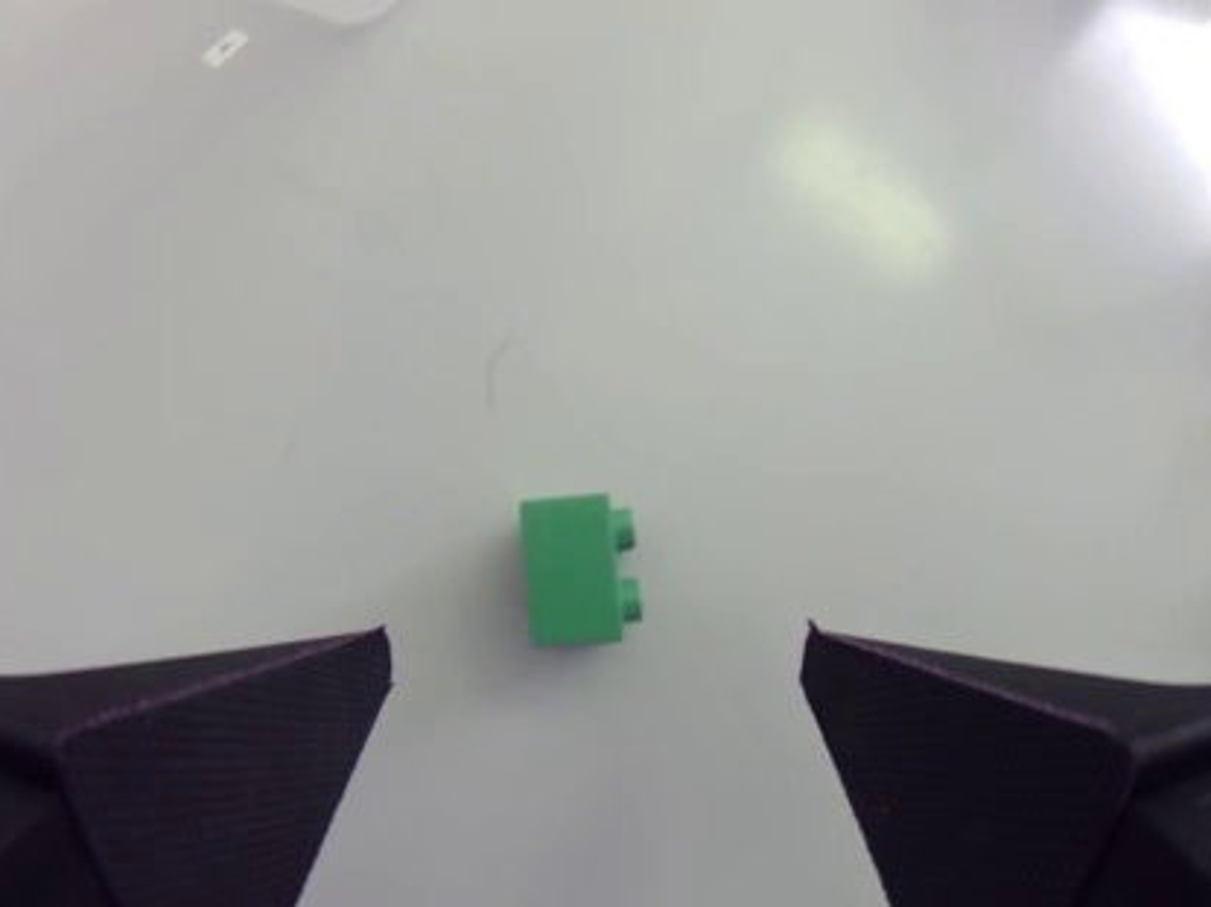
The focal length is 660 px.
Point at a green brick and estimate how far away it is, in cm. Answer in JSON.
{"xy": [579, 570], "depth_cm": 13.7}
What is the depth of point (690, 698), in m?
0.164
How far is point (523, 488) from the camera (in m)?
0.172
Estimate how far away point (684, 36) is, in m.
0.189
